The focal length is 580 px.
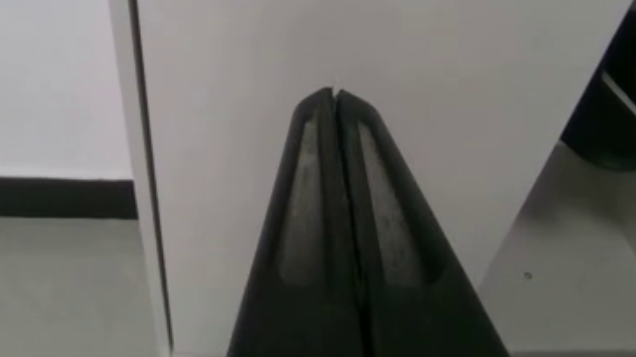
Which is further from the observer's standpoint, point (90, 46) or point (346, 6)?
point (90, 46)

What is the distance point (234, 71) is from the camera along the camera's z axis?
1.036 feet

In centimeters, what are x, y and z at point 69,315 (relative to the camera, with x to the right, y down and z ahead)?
(-32.1, 17.5, 73.1)

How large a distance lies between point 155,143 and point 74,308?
1.595ft

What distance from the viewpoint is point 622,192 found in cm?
75.6

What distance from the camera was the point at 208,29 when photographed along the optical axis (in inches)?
11.57

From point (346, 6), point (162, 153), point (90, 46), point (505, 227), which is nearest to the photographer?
point (346, 6)

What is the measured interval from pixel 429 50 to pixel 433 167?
0.317 ft

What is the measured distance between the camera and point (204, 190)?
38.3 centimetres

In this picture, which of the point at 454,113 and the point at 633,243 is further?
the point at 633,243

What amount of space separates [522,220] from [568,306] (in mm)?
116

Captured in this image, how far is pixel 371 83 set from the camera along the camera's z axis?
0.335 meters

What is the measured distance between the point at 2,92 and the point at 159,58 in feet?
1.557

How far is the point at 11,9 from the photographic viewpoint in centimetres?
59.6

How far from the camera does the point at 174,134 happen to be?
0.343 meters

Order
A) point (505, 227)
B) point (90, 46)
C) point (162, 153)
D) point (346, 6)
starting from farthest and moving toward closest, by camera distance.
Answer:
point (90, 46), point (505, 227), point (162, 153), point (346, 6)

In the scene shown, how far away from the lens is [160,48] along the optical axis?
299 millimetres

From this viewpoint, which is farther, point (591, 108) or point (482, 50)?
point (591, 108)

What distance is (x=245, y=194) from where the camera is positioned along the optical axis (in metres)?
0.390

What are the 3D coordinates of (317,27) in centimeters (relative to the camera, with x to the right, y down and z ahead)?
(-0.1, -8.1, 30.3)

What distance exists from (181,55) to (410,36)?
0.126 m

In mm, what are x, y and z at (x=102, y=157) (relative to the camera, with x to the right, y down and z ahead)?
(-293, -29, 759)

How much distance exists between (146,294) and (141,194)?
43.2cm
